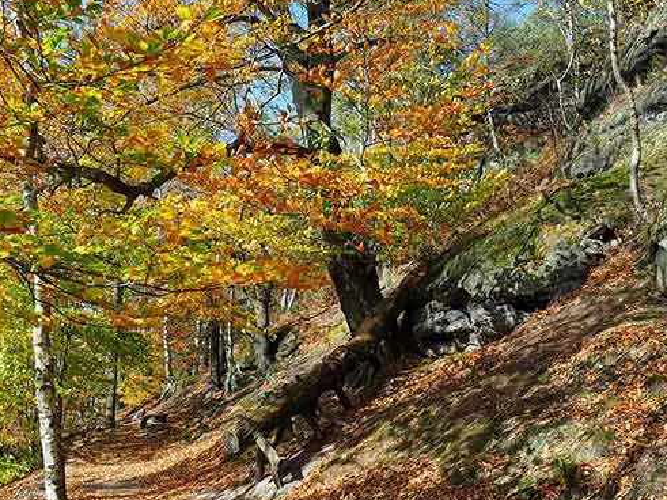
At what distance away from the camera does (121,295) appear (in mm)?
5146

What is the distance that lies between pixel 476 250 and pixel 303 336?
12047mm

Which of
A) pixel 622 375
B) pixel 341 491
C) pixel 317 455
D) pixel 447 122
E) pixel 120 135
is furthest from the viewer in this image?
pixel 447 122

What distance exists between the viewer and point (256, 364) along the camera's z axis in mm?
26959

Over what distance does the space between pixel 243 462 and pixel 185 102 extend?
333 inches

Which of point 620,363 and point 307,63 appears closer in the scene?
point 620,363

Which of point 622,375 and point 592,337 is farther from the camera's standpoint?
point 592,337

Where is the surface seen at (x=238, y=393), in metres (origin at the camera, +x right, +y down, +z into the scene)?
(-3.96, 5.95, 23.70)

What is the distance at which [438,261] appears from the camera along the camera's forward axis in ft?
49.4

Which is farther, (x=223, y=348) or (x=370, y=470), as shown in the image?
(x=223, y=348)

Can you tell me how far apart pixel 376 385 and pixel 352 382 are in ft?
2.69

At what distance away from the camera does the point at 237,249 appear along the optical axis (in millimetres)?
6546

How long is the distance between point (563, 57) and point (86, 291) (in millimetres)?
29979

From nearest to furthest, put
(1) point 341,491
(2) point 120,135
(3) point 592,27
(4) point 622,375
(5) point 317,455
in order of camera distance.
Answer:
(2) point 120,135, (4) point 622,375, (1) point 341,491, (5) point 317,455, (3) point 592,27

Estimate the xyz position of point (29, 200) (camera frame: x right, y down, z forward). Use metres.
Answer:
(-4.48, -0.73, 8.30)

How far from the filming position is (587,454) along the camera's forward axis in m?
6.50

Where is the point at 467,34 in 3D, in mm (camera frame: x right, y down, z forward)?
(7041, -11384, 32381)

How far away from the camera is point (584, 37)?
27277mm

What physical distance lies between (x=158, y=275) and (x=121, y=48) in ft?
6.28

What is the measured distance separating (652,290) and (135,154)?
8337mm

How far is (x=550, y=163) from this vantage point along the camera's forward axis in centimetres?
2526

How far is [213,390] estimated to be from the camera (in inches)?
1075

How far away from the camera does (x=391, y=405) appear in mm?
11552
